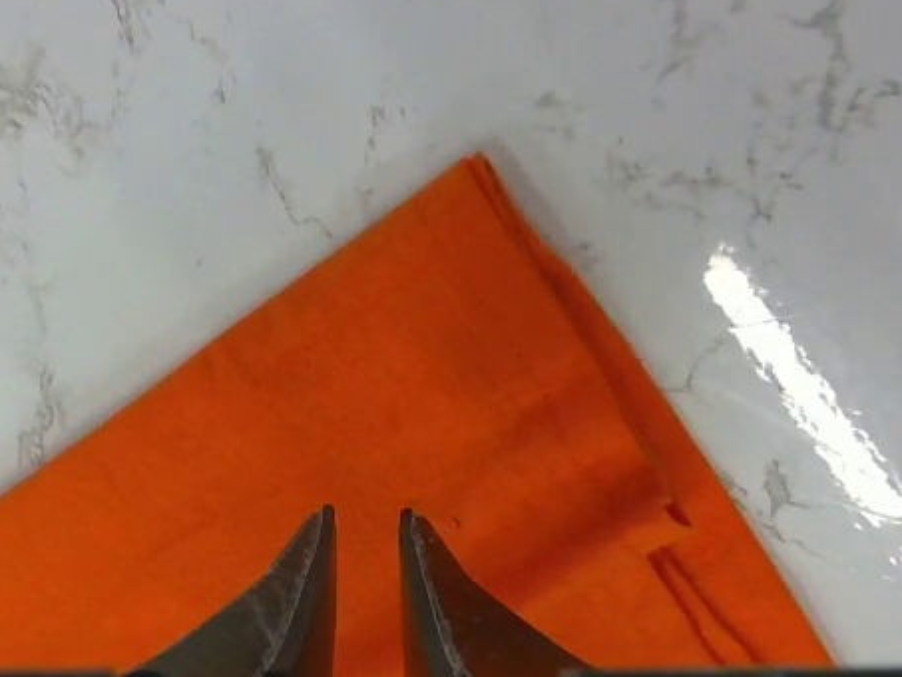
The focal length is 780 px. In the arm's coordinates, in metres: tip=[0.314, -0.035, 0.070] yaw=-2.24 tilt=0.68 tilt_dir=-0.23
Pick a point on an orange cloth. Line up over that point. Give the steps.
Orange cloth: pixel (441, 373)
Where the gripper would land: (434, 457)
Offset right in the picture ≈ 0.001 m
Offset up in the picture ≈ 0.021 m
Picture right, in the arm's axes = (cos(yaw), sin(yaw)) = (cos(-2.24), sin(-2.24)) = (-0.620, -0.784)
Picture up, in the arm's axes = (-sin(yaw), cos(yaw)) = (0.784, -0.620)
Move = offset right * picture right + offset up * picture up = 0.001 * (-0.620, -0.784) + 0.021 * (0.784, -0.620) = (0.016, -0.014) m
Goal = tip + move = (0.314, -0.035) + (0.016, -0.014) = (0.330, -0.049) m
Distance to move = sqrt(0.016^2 + (-0.014)^2) = 0.021 m
Lined up already (within 0.02 m)? 0.021 >= 0.02, so no
